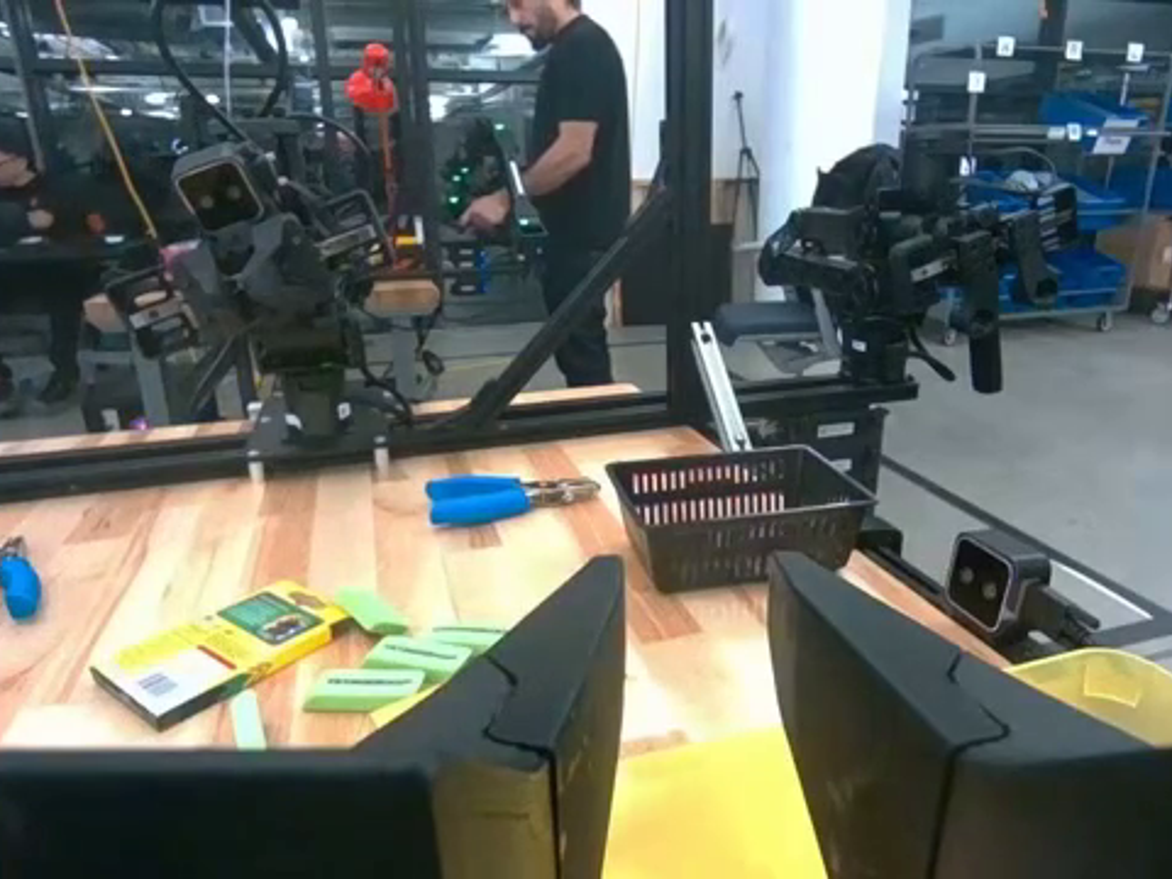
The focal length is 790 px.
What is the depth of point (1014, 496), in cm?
269.7
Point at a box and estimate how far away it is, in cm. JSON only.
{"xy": [191, 667], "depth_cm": 41.0}
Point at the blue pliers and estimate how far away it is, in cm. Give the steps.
Position in the image: (472, 499)
Edges: (433, 501), (577, 501)
Size in the image = 577 - 433 = 144 px
Real size ≈ 11.3 cm
Distance = focal length × real size / size in the image = 790 × 11.3 / 144 = 62.0 cm
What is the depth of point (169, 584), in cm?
51.8
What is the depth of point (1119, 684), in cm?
30.3
